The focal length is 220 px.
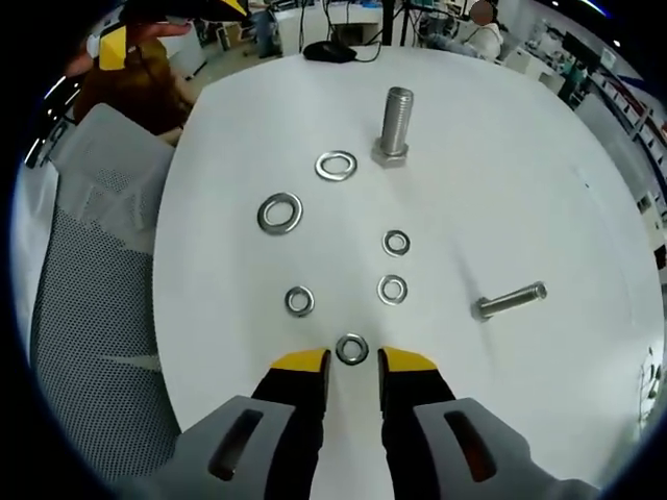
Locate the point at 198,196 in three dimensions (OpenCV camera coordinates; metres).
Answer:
(-0.138, -0.055, 0.176)

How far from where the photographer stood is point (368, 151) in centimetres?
18.3

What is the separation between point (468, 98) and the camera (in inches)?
9.20

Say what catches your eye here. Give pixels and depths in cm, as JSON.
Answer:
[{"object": "big bolt", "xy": [393, 124], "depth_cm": 14.0}]

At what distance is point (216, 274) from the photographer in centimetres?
14.6

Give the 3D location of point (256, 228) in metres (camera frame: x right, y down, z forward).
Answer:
(-0.064, -0.019, 0.158)

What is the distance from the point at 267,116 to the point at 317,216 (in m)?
0.17

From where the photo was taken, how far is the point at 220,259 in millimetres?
150

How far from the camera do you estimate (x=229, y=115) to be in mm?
230

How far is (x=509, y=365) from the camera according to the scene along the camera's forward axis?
11.0 centimetres

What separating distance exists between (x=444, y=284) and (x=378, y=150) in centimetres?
12.1

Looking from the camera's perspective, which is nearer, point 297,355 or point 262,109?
point 297,355

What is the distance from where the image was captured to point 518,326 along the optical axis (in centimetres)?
12.0

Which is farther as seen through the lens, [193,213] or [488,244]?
[193,213]

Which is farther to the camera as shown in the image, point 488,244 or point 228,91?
point 228,91

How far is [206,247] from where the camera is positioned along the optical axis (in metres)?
0.15

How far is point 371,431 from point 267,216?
0.553ft

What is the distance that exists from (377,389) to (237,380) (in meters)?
0.09
